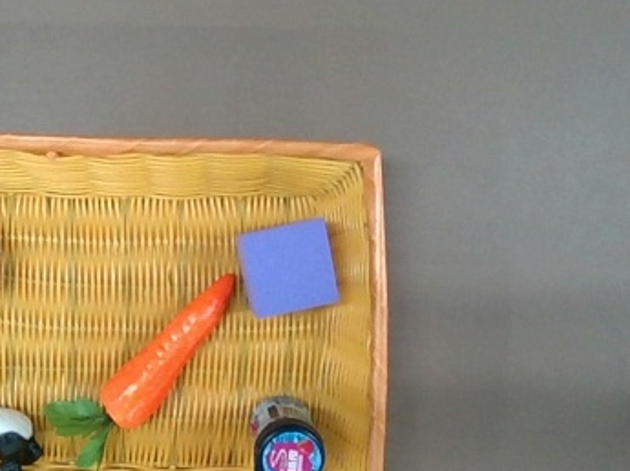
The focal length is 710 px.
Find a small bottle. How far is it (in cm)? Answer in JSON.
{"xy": [289, 446], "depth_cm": 48.3}
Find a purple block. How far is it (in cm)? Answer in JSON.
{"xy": [289, 267], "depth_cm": 49.5}
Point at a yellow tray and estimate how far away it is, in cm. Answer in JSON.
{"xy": [114, 227], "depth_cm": 55.3}
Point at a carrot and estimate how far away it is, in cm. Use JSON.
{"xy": [143, 382], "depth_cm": 52.7}
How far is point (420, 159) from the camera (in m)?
0.56
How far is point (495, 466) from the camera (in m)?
0.58
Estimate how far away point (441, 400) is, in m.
0.58
